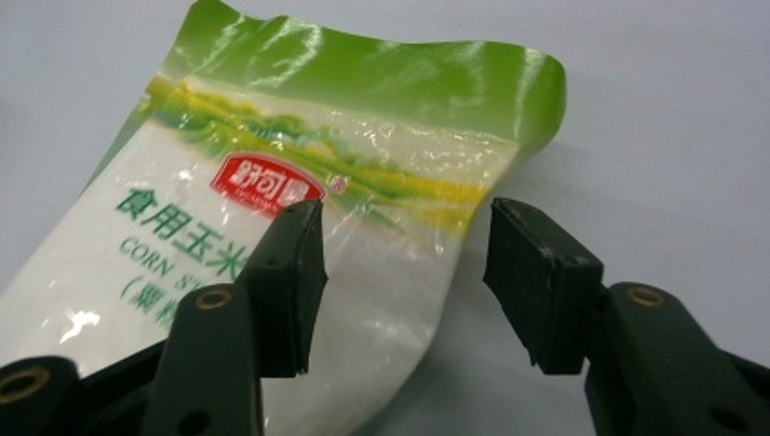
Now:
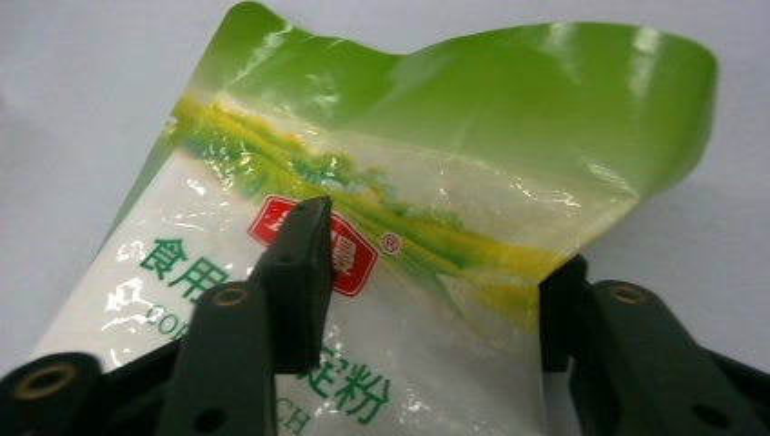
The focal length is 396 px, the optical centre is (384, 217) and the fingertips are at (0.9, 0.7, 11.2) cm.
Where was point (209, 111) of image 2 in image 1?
[178, 90]
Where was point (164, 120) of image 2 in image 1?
[138, 96]
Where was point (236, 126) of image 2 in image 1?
[201, 102]
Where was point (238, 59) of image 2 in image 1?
[203, 49]
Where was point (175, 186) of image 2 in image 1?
[148, 149]
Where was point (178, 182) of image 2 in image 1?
[151, 146]
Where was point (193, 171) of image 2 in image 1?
[164, 138]
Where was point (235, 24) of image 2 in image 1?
[197, 20]
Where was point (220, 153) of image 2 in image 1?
[187, 123]
